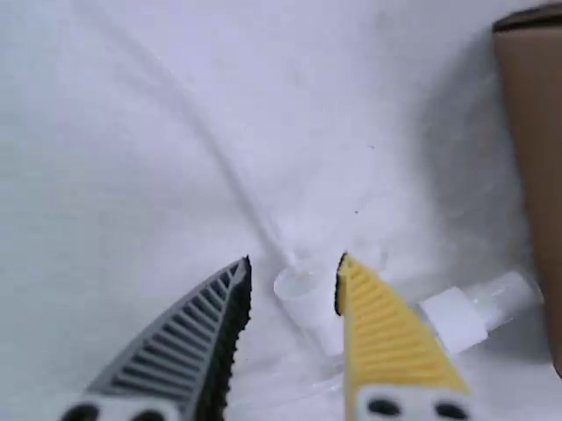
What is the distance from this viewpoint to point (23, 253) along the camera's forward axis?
0.467 ft

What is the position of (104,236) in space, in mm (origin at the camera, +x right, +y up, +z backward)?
(-63, -9, -141)

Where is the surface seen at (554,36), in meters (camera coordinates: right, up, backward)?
(0.066, 0.043, -0.095)

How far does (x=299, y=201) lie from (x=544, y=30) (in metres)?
0.084

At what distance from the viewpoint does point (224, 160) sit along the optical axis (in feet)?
0.438

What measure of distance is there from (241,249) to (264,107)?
52mm

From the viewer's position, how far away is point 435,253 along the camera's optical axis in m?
0.151

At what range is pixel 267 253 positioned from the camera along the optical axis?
0.480 ft

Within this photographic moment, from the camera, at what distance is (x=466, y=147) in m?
0.137

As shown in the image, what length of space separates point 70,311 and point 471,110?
16.2cm

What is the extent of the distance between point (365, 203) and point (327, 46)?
55 millimetres

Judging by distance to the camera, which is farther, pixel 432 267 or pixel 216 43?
pixel 432 267

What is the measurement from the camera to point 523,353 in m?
0.166

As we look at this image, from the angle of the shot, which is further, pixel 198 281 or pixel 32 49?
pixel 198 281

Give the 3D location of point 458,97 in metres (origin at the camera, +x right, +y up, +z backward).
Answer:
(0.058, 0.037, -0.131)

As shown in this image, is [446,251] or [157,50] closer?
[157,50]

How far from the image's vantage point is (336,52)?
0.123m

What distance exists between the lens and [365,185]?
0.459 ft

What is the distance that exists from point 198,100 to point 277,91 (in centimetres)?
2.5

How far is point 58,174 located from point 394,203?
116mm

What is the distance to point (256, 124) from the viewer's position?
0.130m
